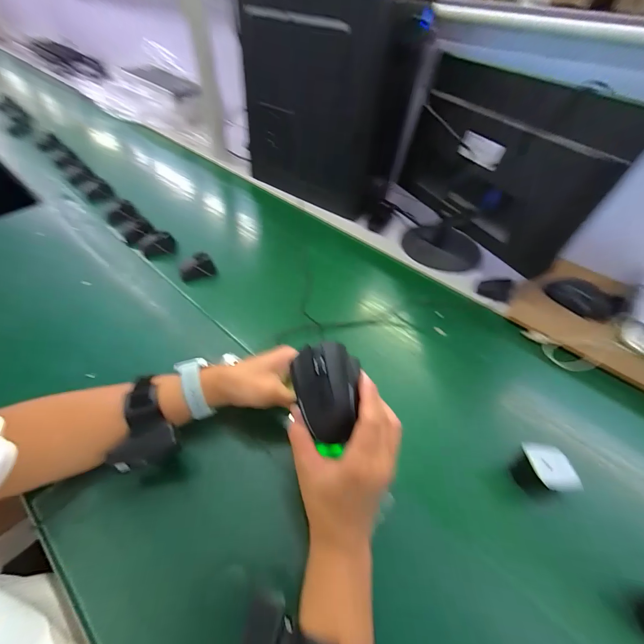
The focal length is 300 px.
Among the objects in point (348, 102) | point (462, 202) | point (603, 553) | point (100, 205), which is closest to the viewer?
point (603, 553)

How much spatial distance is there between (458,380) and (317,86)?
2.716 feet

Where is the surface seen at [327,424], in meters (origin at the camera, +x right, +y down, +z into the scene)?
(0.005, 0.104, 0.305)

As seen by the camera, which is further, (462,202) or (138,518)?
(462,202)

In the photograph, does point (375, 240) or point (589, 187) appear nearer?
point (589, 187)

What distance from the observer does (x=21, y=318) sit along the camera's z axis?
1.819ft

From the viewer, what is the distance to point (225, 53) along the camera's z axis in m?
0.85

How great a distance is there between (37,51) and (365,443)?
292.0cm

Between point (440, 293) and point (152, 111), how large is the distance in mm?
1251

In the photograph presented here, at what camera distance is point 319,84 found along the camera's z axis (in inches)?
31.60

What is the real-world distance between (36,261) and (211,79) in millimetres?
797

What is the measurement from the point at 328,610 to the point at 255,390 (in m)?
0.21

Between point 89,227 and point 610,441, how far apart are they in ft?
3.45

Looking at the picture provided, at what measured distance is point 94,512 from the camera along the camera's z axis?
13.18 inches

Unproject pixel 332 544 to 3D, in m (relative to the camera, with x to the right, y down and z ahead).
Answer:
(0.009, 0.199, 0.270)

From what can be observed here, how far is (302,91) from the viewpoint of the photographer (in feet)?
2.76

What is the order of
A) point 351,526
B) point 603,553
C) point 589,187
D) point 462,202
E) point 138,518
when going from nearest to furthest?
point 351,526 → point 138,518 → point 603,553 → point 589,187 → point 462,202

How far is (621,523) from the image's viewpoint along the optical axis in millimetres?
381

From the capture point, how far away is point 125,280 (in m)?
0.65

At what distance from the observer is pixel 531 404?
47.2 cm

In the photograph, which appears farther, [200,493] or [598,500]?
[598,500]

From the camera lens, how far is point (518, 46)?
552 mm

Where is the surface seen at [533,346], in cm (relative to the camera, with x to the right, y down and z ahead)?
(37.3, 4.4, 53.1)
